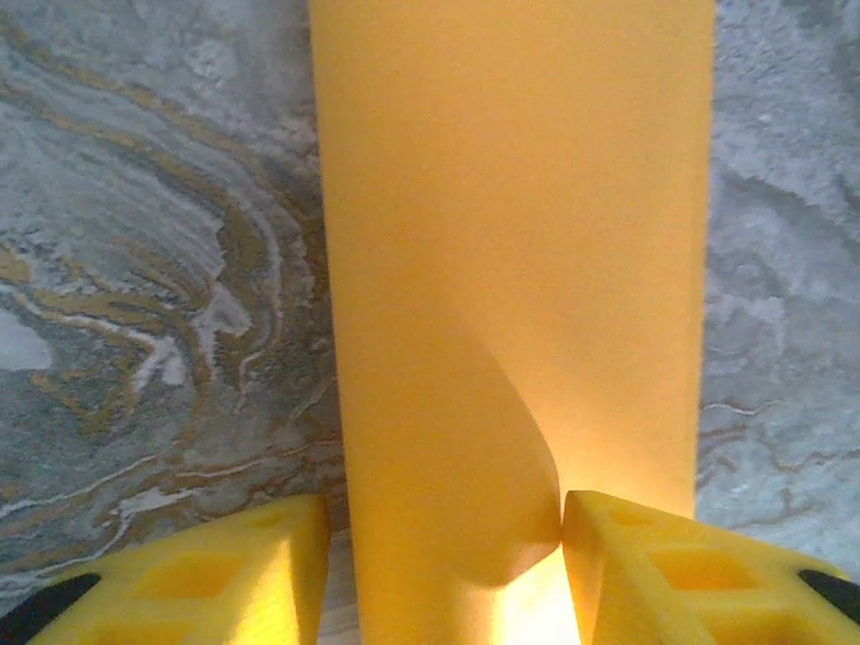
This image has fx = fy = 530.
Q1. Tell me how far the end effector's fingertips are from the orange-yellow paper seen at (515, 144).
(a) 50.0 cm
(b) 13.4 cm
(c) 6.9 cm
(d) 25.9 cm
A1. c

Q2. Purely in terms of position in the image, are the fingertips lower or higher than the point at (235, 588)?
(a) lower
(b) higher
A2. b

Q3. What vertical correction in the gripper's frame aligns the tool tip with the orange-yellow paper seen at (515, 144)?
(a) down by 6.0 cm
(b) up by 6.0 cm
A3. b

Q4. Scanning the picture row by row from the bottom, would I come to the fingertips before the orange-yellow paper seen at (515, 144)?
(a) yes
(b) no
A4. a

